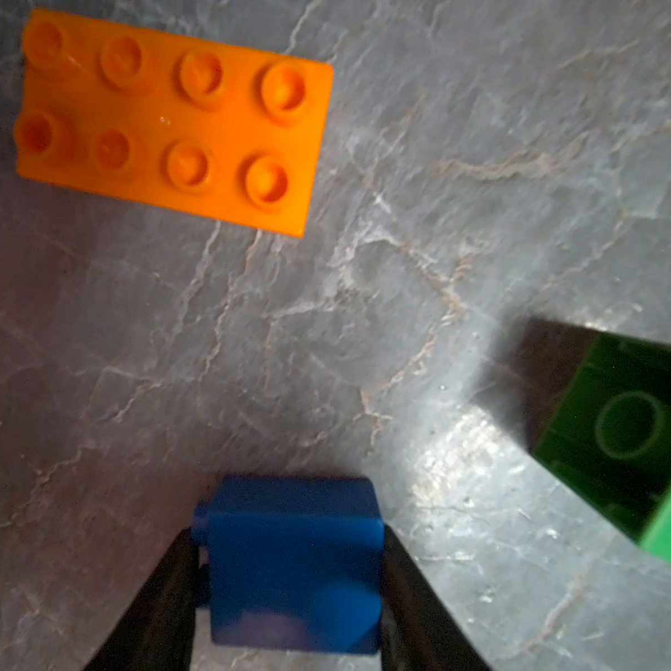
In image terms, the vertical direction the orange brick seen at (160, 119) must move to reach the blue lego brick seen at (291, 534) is down.
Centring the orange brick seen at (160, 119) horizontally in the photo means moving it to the right.
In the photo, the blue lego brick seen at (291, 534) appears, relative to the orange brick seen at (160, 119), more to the right.
